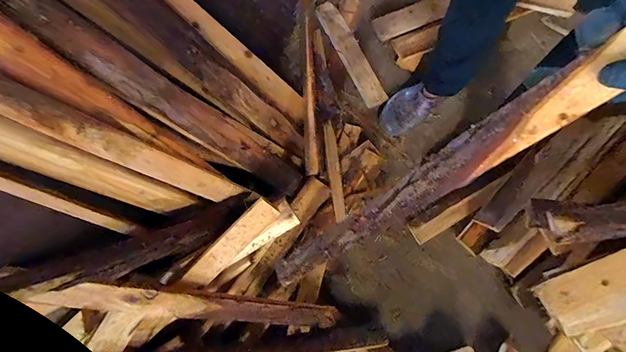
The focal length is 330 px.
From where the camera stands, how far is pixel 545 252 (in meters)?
0.68

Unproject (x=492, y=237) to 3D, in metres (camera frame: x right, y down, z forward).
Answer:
(0.373, 0.128, 0.684)

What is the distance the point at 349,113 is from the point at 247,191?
0.33 metres

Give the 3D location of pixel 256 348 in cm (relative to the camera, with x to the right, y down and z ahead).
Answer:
(-9.8, 30.2, 57.5)

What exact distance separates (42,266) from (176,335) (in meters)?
0.24

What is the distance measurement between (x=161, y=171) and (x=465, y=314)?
63.9 centimetres

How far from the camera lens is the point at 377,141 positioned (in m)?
0.77

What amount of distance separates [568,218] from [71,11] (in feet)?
2.39

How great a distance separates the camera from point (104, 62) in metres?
0.42

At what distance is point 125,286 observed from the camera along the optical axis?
0.48 meters

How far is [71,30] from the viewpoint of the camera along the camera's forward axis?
0.39 meters

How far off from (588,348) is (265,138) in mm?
674

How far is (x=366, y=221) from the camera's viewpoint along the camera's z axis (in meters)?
0.37

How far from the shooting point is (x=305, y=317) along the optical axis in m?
0.60

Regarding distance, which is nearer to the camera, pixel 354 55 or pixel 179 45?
pixel 179 45

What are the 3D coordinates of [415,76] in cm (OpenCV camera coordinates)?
(24.7, -23.9, 79.0)

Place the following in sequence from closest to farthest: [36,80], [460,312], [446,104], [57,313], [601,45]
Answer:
[601,45]
[36,80]
[57,313]
[460,312]
[446,104]

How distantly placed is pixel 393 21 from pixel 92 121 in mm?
710

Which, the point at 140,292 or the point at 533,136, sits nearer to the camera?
the point at 533,136

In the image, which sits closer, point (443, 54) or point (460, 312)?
point (460, 312)

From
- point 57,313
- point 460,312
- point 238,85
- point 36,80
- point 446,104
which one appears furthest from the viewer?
point 446,104

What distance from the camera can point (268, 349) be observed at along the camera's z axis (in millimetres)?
579

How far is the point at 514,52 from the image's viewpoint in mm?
822
